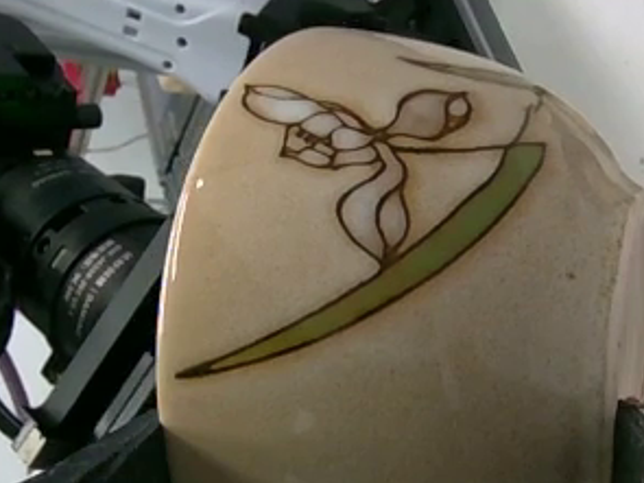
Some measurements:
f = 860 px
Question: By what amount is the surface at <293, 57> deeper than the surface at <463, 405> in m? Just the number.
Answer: 0.02

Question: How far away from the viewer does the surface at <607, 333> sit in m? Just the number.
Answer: 0.13

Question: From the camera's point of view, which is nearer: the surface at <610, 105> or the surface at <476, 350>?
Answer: surface at <476, 350>

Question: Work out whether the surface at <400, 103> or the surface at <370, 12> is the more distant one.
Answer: surface at <370, 12>

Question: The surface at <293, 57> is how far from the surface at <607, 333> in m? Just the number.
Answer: 0.07

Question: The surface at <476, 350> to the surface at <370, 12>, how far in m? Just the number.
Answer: 0.43

